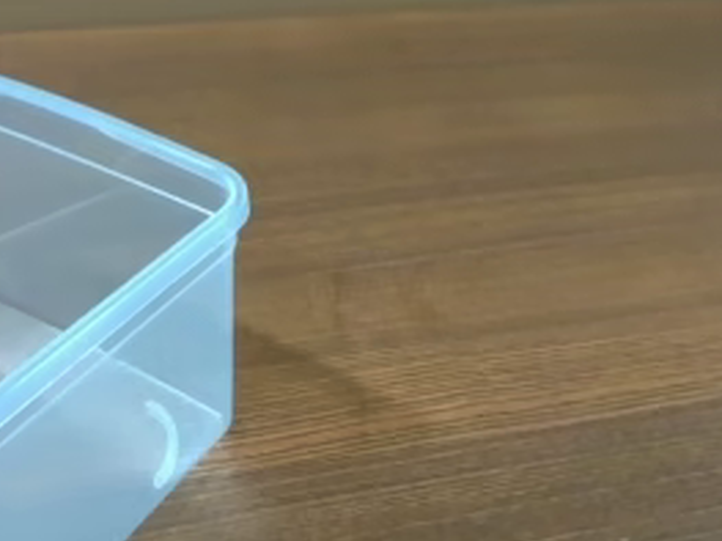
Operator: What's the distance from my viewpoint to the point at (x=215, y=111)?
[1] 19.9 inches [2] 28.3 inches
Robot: [1]
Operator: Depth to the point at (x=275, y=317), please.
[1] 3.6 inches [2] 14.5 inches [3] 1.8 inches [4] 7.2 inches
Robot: [2]
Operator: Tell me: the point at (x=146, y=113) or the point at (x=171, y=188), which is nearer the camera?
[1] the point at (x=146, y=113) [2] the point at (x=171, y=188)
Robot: [2]
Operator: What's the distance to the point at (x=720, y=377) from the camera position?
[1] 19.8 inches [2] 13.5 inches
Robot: [2]
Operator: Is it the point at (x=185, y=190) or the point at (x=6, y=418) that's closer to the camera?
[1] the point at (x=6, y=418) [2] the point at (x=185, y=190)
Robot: [1]
